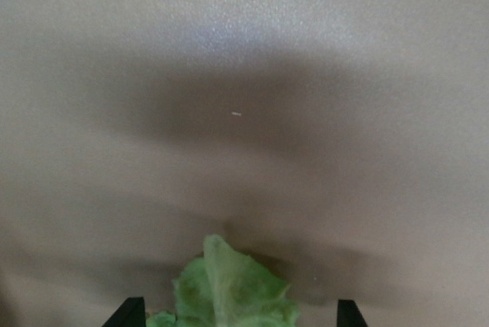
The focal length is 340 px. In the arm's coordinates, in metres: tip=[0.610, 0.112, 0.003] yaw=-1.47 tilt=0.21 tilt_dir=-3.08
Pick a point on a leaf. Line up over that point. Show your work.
Leaf: at (225, 325)
Where the gripper would land: (244, 309)
Gap right in the image ≈ -0.008 m
Gap up in the image ≈ -0.002 m
Image right, in the arm's axes = (cos(yaw), sin(yaw)) = (cos(-1.47), sin(-1.47)) = (0.101, -0.995)
Image up, in the arm's axes = (-sin(yaw), cos(yaw)) = (0.995, 0.101)
Move = gap right × image right + gap up × image up = -0.008 × (0.101, -0.995) + (-0.002) × (0.995, 0.101) = (-0.003, 0.008) m
Goal = tip + move = (0.610, 0.112) + (-0.003, 0.008) = (0.607, 0.120) m
Length of the move = √((-0.003)² + 0.008²) = 0.009 m
Already lined up (within 0.02 m)? 0.009 < 0.02, so yes
